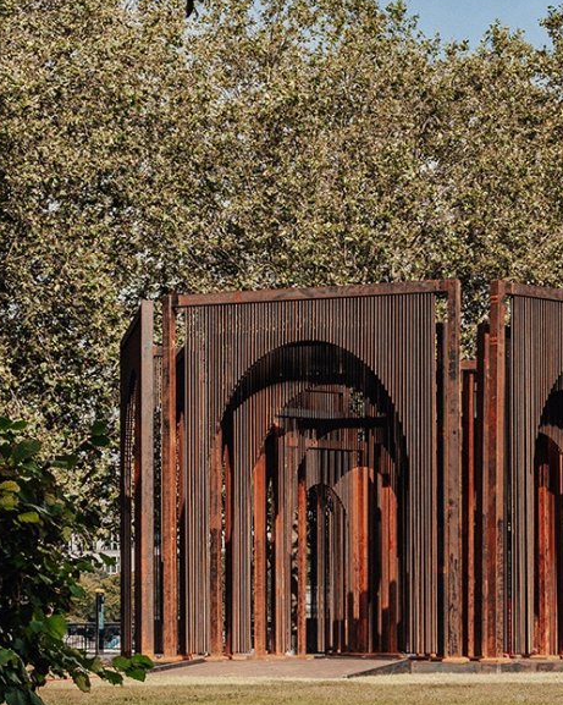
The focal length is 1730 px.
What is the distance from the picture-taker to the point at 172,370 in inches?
933

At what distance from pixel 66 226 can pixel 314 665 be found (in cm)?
1059

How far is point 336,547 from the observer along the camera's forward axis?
34727 mm

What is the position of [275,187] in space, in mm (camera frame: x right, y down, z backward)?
(-112, -3087, -32281)

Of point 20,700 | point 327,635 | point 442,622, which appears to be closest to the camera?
point 20,700

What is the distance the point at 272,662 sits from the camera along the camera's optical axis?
74.5ft

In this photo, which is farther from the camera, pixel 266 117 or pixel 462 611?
pixel 266 117

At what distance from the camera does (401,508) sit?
22.7 m

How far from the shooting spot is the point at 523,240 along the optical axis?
32765 millimetres

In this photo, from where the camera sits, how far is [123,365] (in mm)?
25053

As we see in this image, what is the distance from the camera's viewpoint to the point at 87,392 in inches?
1187

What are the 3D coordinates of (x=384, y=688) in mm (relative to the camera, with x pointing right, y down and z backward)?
(1047, 3433, -18090)

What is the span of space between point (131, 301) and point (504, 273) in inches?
279

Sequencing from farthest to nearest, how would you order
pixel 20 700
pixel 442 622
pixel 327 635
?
pixel 327 635 → pixel 442 622 → pixel 20 700

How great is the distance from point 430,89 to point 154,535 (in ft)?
47.4

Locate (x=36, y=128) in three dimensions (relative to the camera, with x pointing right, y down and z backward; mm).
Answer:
(-4127, -3751, -28769)

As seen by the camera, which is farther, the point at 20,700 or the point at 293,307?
the point at 293,307

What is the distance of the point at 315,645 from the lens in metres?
33.1

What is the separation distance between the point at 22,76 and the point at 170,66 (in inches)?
173

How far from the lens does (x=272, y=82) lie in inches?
1326

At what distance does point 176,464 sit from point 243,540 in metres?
1.43

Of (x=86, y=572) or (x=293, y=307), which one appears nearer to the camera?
(x=86, y=572)

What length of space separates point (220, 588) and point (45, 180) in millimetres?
8910
